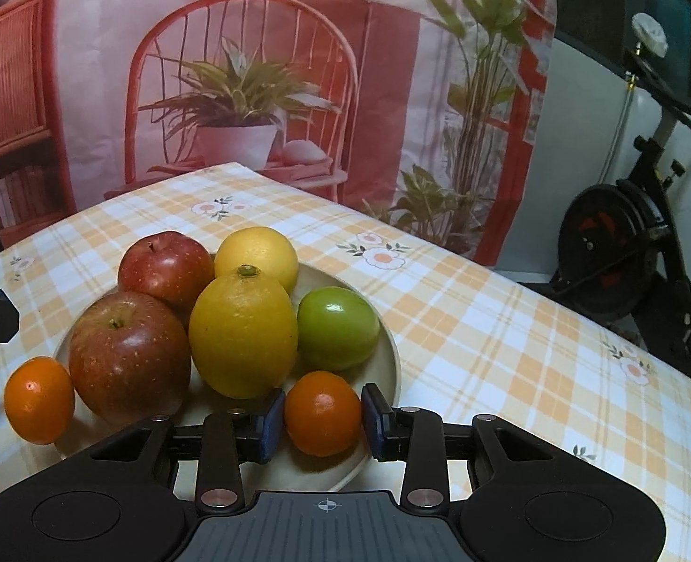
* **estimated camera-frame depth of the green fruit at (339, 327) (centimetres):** 17.6
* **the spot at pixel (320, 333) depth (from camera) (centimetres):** 17.5
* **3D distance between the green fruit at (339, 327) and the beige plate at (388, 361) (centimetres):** 3.3
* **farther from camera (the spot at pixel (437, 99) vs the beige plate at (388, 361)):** spot at pixel (437, 99)
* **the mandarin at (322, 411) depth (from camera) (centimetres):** 12.6
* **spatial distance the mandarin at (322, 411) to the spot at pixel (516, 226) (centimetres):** 140.5
